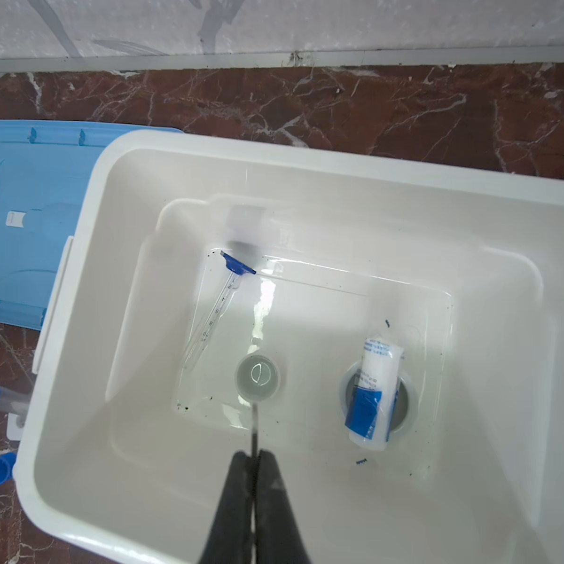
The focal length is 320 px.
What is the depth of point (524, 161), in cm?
33.0
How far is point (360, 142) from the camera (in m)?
0.36
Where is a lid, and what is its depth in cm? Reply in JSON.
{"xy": [27, 161], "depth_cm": 42.7}
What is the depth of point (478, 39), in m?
0.37
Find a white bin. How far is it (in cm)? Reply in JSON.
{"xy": [528, 277], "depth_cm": 22.6}
